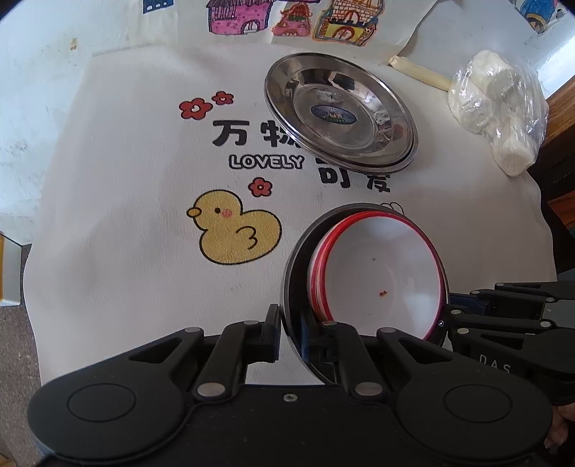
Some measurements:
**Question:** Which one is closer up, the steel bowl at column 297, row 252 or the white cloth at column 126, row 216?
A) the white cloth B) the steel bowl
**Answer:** B

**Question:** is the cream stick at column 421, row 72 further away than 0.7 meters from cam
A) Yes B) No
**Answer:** B

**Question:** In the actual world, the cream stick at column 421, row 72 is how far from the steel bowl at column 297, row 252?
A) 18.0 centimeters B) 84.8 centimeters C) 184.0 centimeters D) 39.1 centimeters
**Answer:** D

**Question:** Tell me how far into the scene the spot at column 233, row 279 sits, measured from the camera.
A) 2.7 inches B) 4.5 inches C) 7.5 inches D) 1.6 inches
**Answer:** C

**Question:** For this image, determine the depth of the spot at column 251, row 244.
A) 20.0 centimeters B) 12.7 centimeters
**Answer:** A

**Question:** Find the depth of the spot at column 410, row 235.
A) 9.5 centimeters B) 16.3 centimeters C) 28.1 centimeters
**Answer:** B

